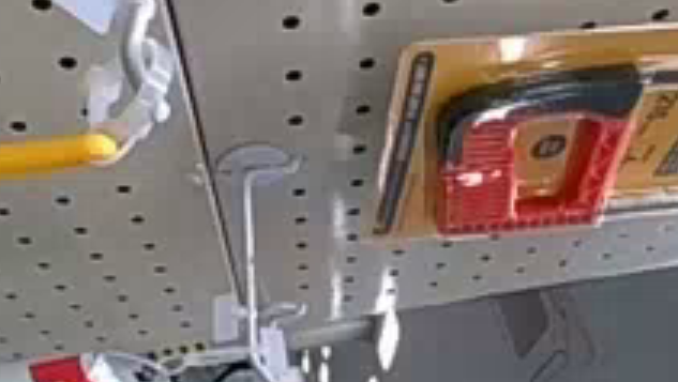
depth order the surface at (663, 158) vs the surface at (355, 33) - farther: The surface at (663, 158).
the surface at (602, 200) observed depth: 32.5 centimeters.
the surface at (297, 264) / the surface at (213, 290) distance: 5.4 centimeters.
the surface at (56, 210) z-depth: 31.2 centimeters.
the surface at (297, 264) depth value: 41.5 centimeters.
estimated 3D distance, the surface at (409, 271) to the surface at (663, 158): 17.1 centimeters.
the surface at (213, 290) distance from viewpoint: 42.1 centimeters.
